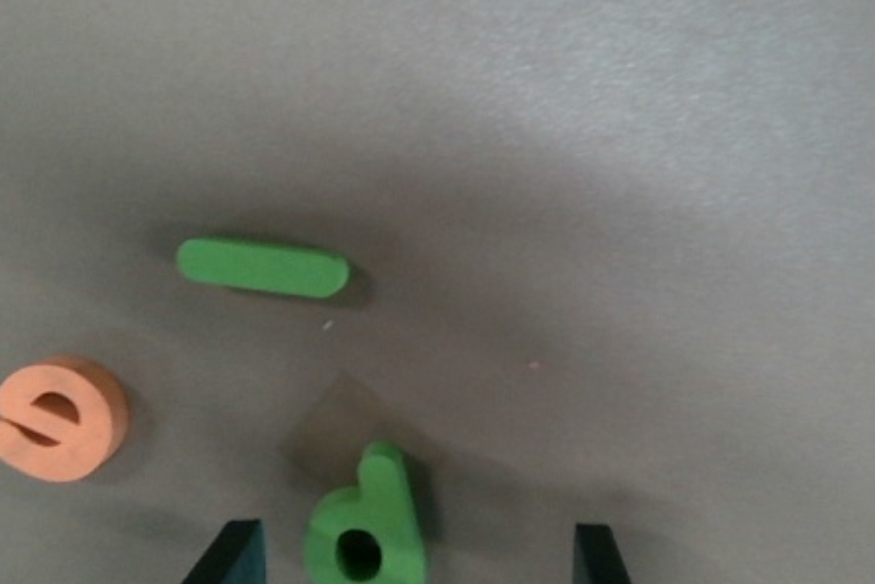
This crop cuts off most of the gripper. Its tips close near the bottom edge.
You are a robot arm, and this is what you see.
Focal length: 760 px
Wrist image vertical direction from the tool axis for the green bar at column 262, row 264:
up
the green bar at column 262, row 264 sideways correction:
left: 3.1cm
